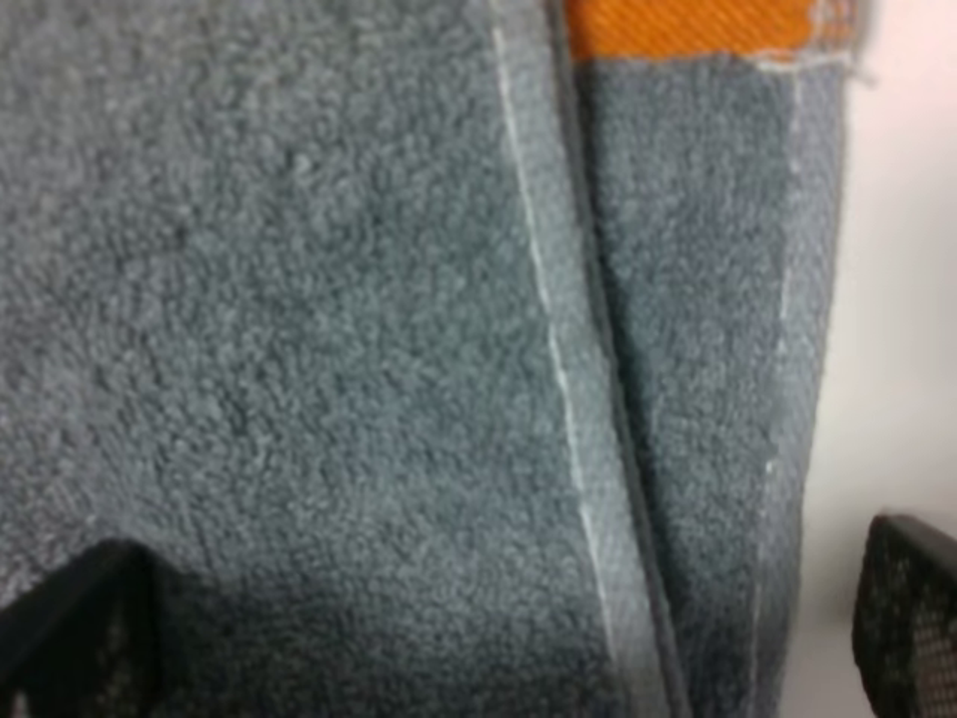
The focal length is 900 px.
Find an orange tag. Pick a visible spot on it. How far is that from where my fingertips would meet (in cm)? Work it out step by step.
Where the fingertips would meet: pixel (511, 596), depth ≈ 12.0 cm
Orange tag: pixel (688, 26), depth ≈ 10.5 cm
Forward = object depth − fingertip depth = 10.5 − 12.0 = -1.5 cm
Right of the fingertips ≈ 2.0 cm
Down from the fingertips ≈ -7.0 cm
Distance = √(forward² + right² + down²) = √((-1.5)² + 2.0² + (-7.0)²) = 7.4 cm
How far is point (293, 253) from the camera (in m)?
0.108
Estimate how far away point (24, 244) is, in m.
0.108
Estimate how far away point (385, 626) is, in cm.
12.0
